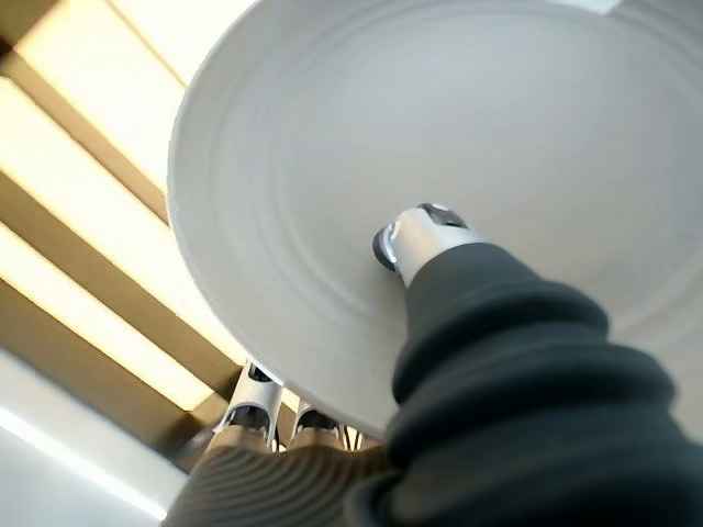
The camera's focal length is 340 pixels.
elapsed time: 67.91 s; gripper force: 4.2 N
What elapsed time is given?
67.91 s

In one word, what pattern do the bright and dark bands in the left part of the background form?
Stripes

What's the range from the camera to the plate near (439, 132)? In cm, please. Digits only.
14.2

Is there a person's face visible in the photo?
No, there is no face in view.

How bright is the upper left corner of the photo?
It is very bright and looks overexposed.

